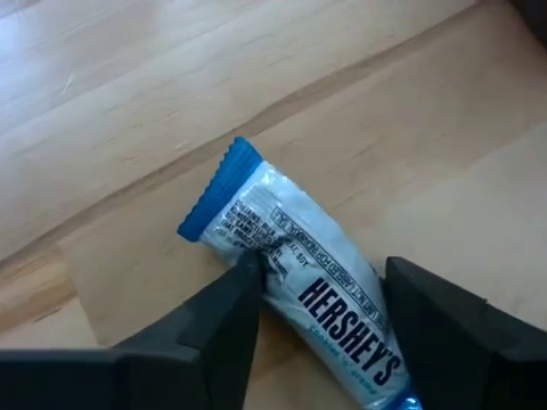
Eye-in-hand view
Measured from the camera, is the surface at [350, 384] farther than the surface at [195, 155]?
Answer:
no
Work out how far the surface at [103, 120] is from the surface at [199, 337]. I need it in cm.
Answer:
8.3
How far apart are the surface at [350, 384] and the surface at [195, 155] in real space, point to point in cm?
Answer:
7.6
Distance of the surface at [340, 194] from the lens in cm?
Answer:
10.6
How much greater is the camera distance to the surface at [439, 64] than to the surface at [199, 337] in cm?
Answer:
5.0
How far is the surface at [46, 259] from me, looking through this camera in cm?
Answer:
10.9
